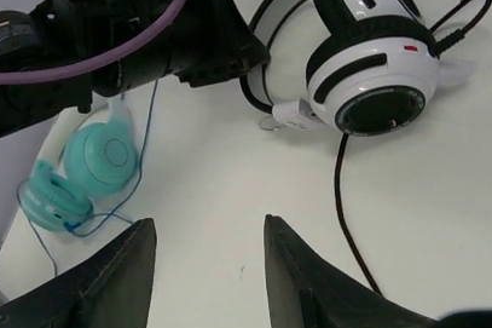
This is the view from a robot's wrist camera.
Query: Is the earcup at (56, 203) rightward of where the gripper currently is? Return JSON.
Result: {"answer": false}
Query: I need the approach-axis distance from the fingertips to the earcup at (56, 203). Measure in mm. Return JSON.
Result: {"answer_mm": 240}
